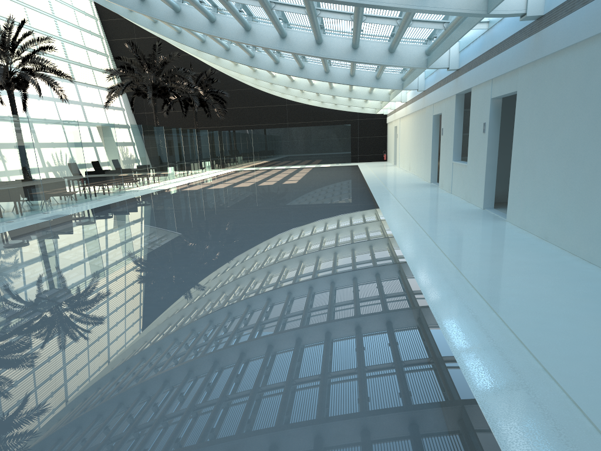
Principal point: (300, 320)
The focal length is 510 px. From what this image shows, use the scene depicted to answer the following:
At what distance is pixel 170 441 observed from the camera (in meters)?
3.00

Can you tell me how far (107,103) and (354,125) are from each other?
17.8m

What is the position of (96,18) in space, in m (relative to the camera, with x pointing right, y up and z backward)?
(-14.21, 21.05, -35.66)

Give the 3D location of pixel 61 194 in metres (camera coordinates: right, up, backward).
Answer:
(-7.46, 3.95, -15.95)

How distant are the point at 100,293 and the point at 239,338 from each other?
259 cm

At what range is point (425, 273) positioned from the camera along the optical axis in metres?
6.36

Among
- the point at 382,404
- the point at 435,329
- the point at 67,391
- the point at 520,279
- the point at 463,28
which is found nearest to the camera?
the point at 382,404

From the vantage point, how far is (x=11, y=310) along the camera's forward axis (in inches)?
226

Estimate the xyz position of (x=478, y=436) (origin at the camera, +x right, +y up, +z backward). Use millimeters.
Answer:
(1010, -656, -2901)

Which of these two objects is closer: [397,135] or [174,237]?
[174,237]

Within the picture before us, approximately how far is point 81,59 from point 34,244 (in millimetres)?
28032

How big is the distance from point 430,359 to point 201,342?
196 centimetres

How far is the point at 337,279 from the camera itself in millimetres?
6358

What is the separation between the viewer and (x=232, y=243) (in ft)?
29.5

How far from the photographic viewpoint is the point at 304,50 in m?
13.6

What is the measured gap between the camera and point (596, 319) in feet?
14.7

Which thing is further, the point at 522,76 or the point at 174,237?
the point at 174,237

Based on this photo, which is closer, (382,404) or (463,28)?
(382,404)

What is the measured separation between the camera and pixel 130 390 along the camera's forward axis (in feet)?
12.0

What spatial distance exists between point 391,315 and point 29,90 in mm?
27977

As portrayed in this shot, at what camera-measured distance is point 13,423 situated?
330 centimetres

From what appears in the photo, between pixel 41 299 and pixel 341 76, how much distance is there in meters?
16.5

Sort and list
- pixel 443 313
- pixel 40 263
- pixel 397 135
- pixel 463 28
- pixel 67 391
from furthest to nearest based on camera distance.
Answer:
pixel 397 135 > pixel 463 28 > pixel 40 263 > pixel 443 313 > pixel 67 391
